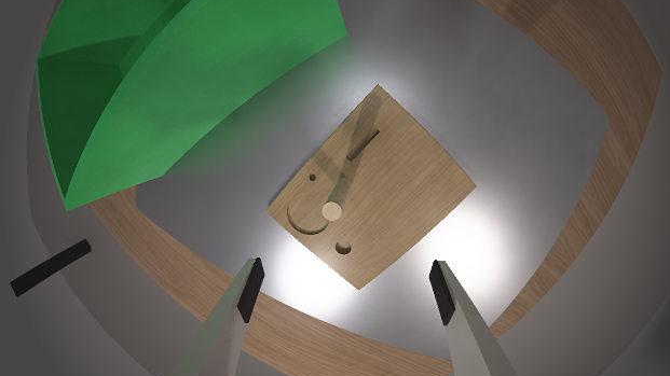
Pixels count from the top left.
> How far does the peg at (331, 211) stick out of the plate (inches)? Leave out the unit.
2.7
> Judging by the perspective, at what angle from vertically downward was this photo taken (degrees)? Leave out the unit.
17
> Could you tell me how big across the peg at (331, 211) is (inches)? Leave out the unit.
0.5
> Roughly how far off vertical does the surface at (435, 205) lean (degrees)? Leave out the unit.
90
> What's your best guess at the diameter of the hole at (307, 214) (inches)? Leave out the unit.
1.7
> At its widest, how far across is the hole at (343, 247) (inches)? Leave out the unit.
0.6
